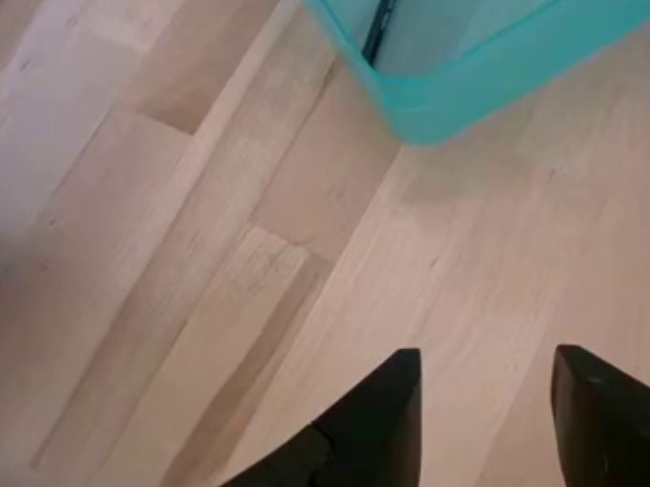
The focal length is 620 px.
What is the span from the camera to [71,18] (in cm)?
35.1

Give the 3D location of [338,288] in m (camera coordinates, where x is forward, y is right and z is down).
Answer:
(0.272, 0.007, 0.020)

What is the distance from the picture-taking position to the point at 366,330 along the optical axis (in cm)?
26.4

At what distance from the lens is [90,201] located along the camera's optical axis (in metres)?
0.313

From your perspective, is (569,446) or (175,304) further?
(175,304)

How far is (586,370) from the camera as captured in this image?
8.7 centimetres

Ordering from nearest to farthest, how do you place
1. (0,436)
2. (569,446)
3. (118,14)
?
(569,446) → (0,436) → (118,14)

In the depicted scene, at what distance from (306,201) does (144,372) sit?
4.06 inches

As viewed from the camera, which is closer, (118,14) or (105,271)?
(105,271)

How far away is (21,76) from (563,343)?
301mm

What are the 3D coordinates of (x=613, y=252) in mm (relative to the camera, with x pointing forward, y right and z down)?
(250, 124, 4)

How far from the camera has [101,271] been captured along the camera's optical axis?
30.0 centimetres

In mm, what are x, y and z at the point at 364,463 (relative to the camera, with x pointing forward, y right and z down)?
(63, 4, 23)

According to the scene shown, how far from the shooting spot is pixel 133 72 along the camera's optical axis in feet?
1.087

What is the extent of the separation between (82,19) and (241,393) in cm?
21.8

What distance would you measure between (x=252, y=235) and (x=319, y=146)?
52mm

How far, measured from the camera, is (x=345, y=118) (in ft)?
0.976

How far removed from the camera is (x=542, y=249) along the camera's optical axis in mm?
257

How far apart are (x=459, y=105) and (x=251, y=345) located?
13.6 centimetres

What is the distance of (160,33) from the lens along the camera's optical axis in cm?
33.6

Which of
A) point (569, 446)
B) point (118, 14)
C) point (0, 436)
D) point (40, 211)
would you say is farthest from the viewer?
point (118, 14)

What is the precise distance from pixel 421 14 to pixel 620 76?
10.2 centimetres

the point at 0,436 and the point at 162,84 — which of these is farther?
the point at 162,84
